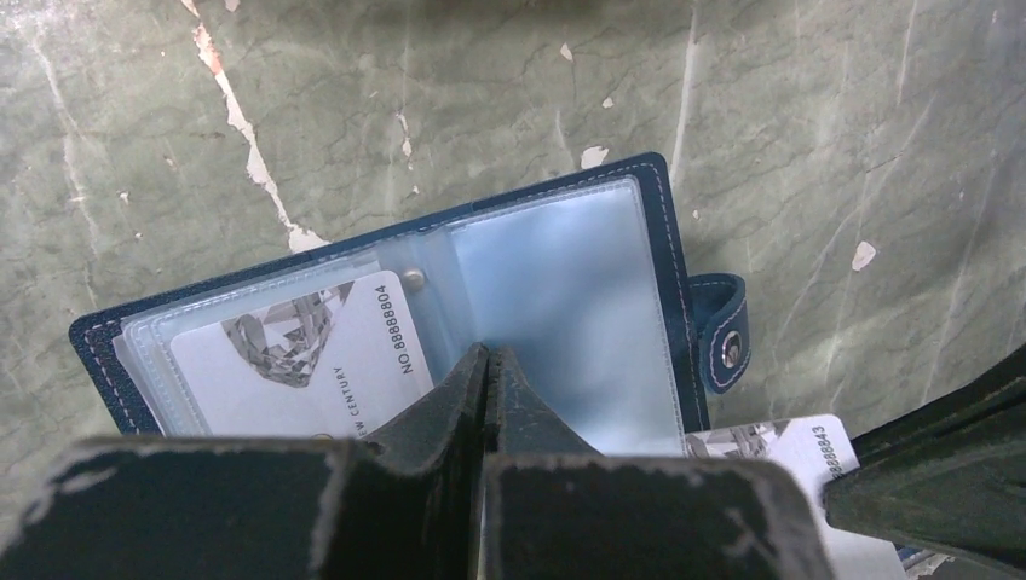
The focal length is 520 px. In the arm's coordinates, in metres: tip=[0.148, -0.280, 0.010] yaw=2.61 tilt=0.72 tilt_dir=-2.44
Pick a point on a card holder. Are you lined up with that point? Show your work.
Card holder: pixel (540, 271)
Going straight down, the gripper lands at: (485, 348)
Offset right in the image ≈ 0.013 m
Offset up in the image ≈ 0.025 m
Image right, in the arm's axes = (cos(yaw), sin(yaw)) = (cos(2.61), sin(2.61)) = (-0.862, 0.507)
Image up, in the arm's axes = (-sin(yaw), cos(yaw)) = (-0.507, -0.862)
Move = offset right × image right + offset up × image up = 0.013 × (-0.862, 0.507) + 0.025 × (-0.507, -0.862) = (-0.024, -0.015) m
New position = tip + move = (0.148, -0.280) + (-0.024, -0.015) = (0.124, -0.295) m
Distance to move = √((-0.024)² + (-0.015)²) = 0.028 m
Lined up (within 0.02 m)? 0.028 ≥ 0.02, so no
